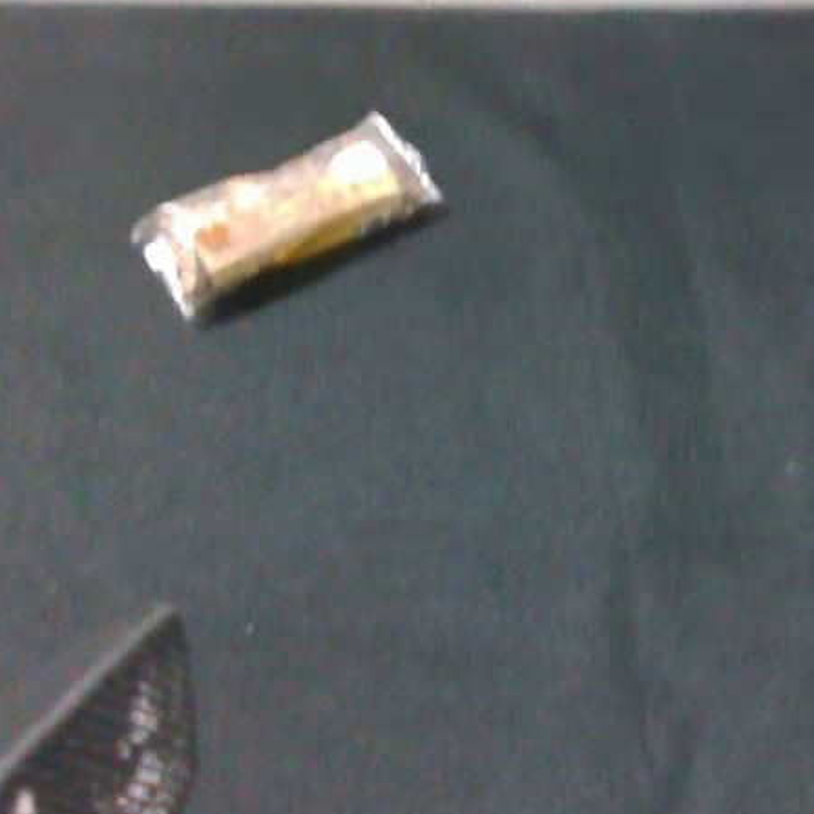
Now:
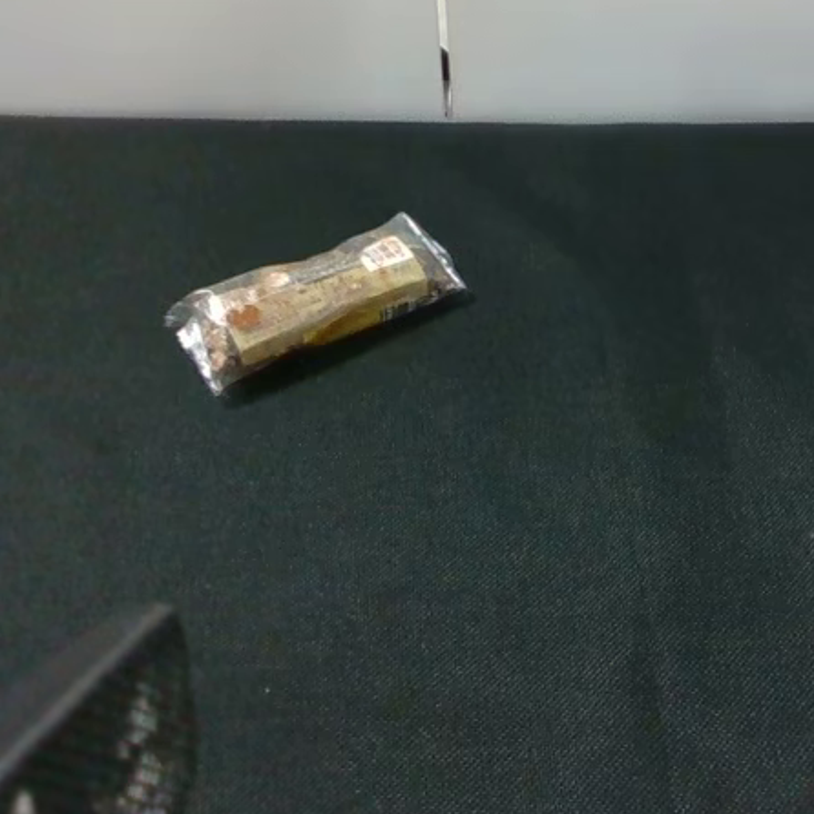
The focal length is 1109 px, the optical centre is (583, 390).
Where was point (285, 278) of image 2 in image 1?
[254, 192]
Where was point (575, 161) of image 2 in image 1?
[555, 52]
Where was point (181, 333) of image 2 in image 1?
[149, 252]
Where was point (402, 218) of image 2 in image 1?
[374, 118]
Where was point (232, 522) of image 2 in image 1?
[209, 455]
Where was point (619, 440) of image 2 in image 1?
[599, 366]
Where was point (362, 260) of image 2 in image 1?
[333, 170]
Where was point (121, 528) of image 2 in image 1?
[97, 461]
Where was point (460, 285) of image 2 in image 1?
[436, 197]
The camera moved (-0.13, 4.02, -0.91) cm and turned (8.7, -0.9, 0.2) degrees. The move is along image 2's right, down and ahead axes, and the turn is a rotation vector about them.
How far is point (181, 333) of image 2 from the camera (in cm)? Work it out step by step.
In image 1: (149, 252)
Lens distortion: small
With the camera's turn undone = (149, 252) rotated by (-8.7, 0.9, -0.2) degrees = (172, 423)
Parallax in y = 423 − 333 = 90 px
Pixels from centre = 423 − 390 = 33 px
Depth = (focal length × move down − pixels from centre × move ahead) / parallax = (1109 × 4.02 − 33 × (-0.91)) / 90 = (4458.18 − (-30.03)) / 90 = 4488.21 / 90 = 49.9 cm
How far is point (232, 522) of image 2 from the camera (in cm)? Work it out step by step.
In image 1: (209, 455)
Lens distortion: small
With the camera's turn undone = (209, 455) rotated by (-8.7, 0.9, -0.2) degrees = (221, 627)
Parallax in y = 627 − 522 = 105 px
Pixels from centre = 627 − 390 = 237 px
Depth = (focal length × move down − pixels from centre × move ahead) / parallax = (1109 × 4.02 − 237 × (-0.91)) / 105 = (4458.18 − (-215.67)) / 105 = 4673.85 / 105 = 44.5 cm
